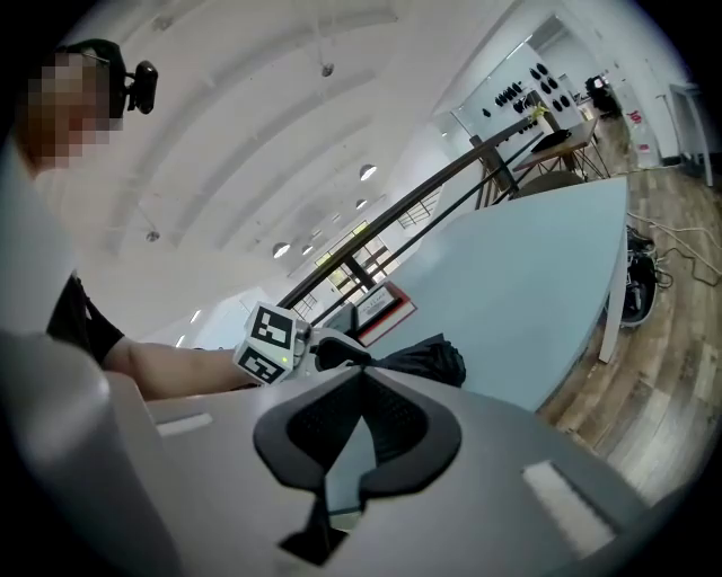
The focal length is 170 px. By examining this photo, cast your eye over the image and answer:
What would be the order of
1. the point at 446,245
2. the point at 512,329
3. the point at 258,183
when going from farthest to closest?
1. the point at 258,183
2. the point at 446,245
3. the point at 512,329

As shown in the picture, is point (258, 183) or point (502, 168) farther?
point (258, 183)

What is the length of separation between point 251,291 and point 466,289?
22.089ft

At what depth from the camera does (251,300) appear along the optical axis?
550.6 centimetres

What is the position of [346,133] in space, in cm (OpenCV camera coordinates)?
(-45.0, -398.0, 362.2)

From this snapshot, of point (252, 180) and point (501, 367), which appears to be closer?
point (501, 367)

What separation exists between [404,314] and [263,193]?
471.0 centimetres

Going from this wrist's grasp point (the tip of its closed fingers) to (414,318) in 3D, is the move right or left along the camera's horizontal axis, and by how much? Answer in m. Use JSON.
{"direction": "right", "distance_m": 0.132}

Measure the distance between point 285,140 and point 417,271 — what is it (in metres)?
4.064

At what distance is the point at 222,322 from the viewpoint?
16.587ft

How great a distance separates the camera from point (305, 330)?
244mm

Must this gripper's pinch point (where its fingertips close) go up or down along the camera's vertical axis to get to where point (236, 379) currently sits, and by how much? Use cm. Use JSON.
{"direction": "down", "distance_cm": 10.4}

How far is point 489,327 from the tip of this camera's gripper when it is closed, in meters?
0.241

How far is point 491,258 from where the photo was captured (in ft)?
1.196

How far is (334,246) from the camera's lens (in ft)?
25.128

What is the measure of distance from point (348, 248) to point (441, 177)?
747mm

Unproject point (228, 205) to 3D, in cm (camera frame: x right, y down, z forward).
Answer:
(-306.9, -177.6, 305.6)

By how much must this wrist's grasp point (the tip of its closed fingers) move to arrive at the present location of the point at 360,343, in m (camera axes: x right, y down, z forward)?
(-0.002, 0.107, 0.337)

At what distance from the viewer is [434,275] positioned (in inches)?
20.52

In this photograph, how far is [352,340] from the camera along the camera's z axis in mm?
309

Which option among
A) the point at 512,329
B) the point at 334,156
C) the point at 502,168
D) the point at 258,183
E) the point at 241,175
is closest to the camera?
the point at 512,329

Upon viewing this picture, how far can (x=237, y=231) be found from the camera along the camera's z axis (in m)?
3.909

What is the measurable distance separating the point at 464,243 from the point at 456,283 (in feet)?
0.795

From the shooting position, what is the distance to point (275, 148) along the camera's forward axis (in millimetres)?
2758

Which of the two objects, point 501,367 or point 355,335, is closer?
point 501,367

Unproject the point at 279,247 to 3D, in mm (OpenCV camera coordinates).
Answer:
(-2262, -977, 4220)

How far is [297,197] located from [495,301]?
5.615 meters
